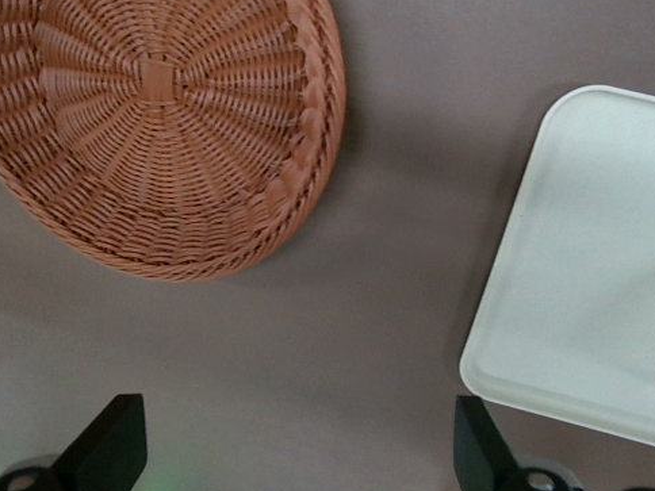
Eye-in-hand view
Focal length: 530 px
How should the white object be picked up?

Grip it by its raised rim and keep it level as you lift.

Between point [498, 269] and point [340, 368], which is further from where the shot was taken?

point [340, 368]

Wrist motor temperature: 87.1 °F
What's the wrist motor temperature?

The wrist motor is at 87.1 °F.

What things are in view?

A round wicker basket, a white rectangular tray and two black gripper fingers are in view over a plain grey-brown surface.

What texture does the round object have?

Woven wicker strands

